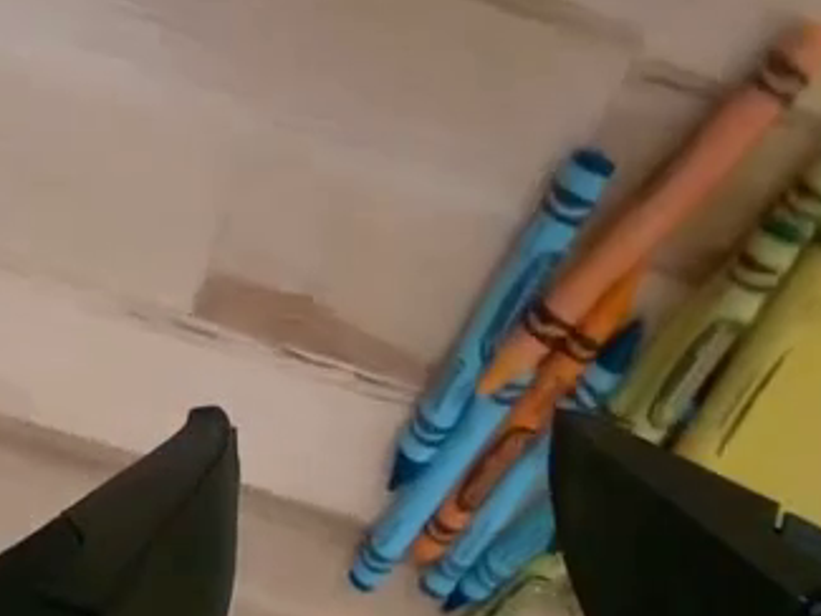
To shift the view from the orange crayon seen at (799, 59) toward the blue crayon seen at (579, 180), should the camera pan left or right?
left
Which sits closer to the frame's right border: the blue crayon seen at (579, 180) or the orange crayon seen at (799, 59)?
the orange crayon
